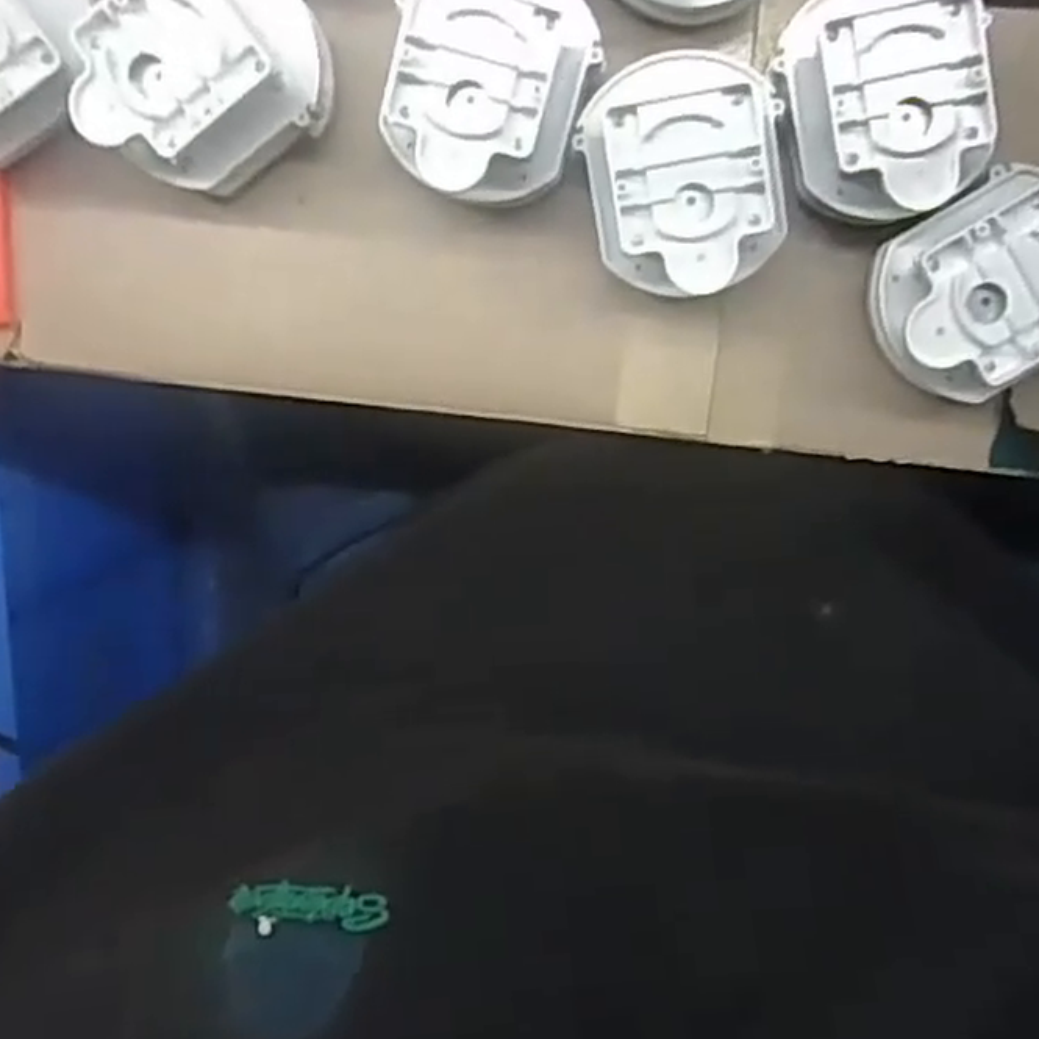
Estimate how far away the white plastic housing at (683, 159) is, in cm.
33.5
